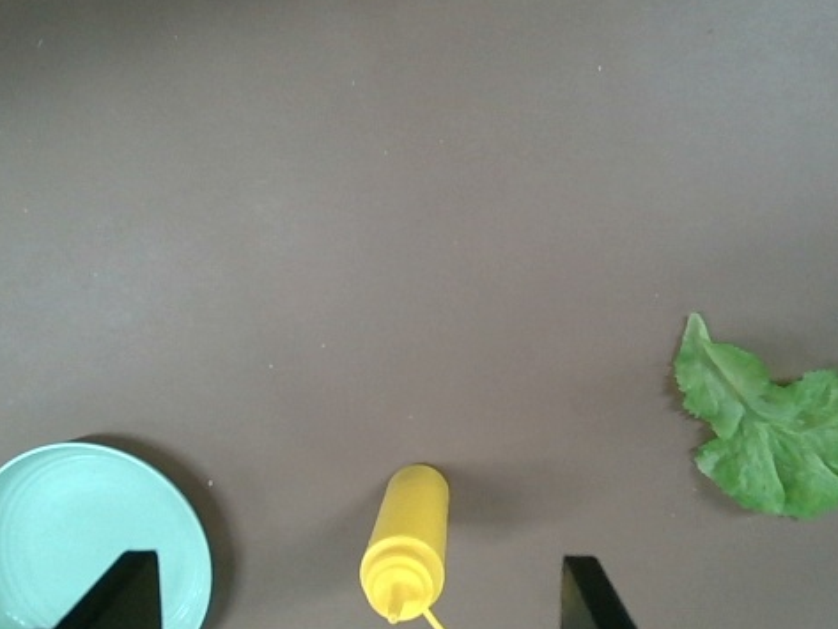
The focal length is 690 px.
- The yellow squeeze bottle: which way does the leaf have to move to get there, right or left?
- Left
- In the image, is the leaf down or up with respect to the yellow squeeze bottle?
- Up
